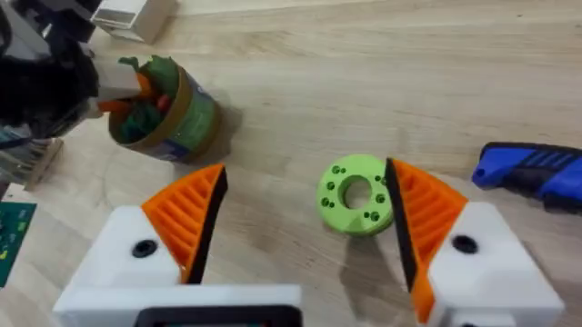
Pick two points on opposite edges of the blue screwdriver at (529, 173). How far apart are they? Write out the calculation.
True size ≈ 4.5 cm
Edges: (526, 197), (534, 143)
Apparent size = √((534 - 526)² + (197 - 143)²) = 55 px
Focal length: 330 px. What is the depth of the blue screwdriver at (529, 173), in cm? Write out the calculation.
Distance from the camera = focal length × true size / apparent size = 330 × 4.5 / 55 = 27.0 cm
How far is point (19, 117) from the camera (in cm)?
32.0
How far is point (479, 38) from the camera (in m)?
0.381
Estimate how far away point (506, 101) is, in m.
0.341
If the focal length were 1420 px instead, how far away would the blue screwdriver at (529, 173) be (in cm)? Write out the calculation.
Distance from the camera = focal length × true size / apparent size = 1420 × 4.5 / 55 = 116.2 cm
